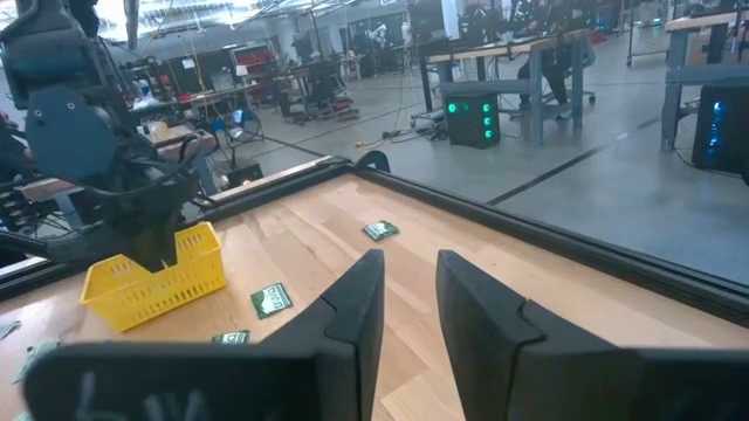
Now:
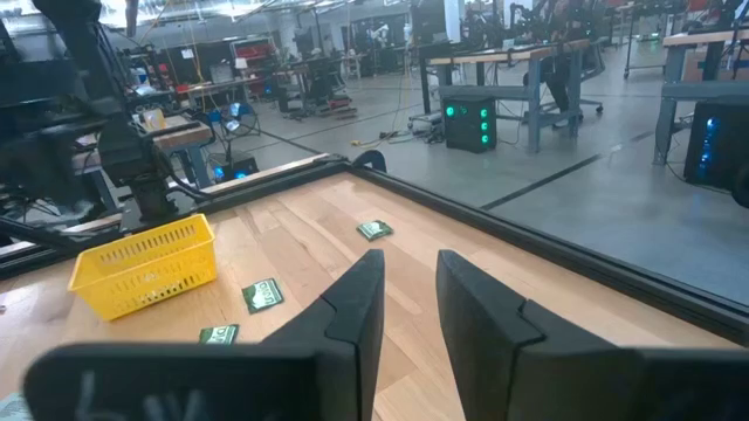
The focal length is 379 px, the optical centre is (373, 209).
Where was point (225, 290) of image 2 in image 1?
[234, 297]
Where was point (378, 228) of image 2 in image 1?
[384, 228]
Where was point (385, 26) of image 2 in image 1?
[383, 26]
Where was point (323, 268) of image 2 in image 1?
[330, 271]
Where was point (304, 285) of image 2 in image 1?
[312, 289]
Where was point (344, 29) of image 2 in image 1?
[342, 31]
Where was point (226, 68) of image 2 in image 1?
[227, 76]
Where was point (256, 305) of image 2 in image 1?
[265, 310]
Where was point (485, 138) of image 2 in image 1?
[488, 133]
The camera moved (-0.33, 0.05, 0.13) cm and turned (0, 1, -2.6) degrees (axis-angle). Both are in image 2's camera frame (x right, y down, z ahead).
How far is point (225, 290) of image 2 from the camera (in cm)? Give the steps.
Same point in image 1: (234, 297)
Lens distortion: small
Corrected for the turn = (234, 297) rotated by (0, -1, 2.6) degrees = (223, 291)
Disparity in x = 223 - 225 = -2 px, too small to triangulate
Depth by eye ≈ 45.5 cm
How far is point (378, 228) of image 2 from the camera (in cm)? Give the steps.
Same point in image 1: (384, 228)
Lens distortion: small
Corrected for the turn = (384, 228) rotated by (0, -1, 2.6) degrees = (377, 228)
Disparity in x = 377 - 378 = -1 px, too small to triangulate
Depth by eye ≈ 53.8 cm
